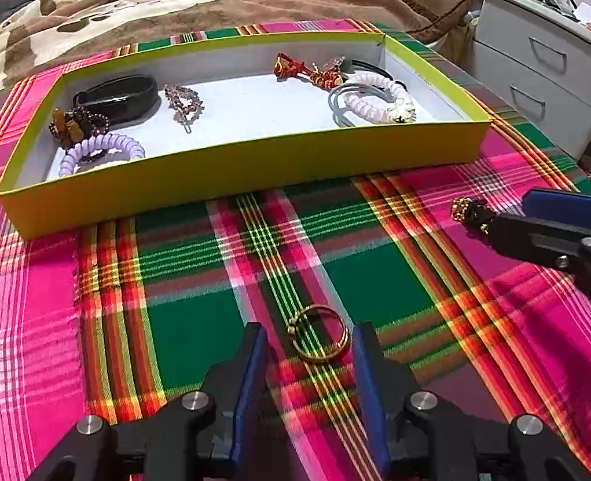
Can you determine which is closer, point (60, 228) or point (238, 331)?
point (238, 331)

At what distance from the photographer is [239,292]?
5.64 inches

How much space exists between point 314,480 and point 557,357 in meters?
0.120

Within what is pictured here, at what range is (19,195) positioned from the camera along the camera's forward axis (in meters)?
0.131

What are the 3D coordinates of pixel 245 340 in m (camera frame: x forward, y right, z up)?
(0.108, -0.016, -0.031)

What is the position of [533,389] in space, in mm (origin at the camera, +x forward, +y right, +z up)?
(115, 100, -63)

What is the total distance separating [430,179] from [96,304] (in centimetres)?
18.7

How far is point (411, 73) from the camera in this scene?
256 millimetres

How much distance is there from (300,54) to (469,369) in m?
0.263

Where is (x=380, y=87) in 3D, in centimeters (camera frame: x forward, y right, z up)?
(25.1, 6.4, 11.8)

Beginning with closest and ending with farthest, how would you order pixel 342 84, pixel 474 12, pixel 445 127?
pixel 445 127, pixel 342 84, pixel 474 12

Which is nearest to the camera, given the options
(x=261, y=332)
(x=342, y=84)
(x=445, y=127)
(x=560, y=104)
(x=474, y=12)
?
(x=261, y=332)

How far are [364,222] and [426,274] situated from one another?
40 millimetres

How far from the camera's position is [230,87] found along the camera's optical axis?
25.2 cm

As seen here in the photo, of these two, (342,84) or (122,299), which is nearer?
(122,299)

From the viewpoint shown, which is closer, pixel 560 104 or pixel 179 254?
pixel 179 254

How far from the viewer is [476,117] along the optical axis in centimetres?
19.9

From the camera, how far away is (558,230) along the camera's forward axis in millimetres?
111

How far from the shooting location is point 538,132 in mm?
252

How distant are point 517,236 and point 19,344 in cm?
21.8

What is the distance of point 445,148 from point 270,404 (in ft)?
0.548

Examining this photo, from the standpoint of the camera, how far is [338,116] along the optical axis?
22.0cm

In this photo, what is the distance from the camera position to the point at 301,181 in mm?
183
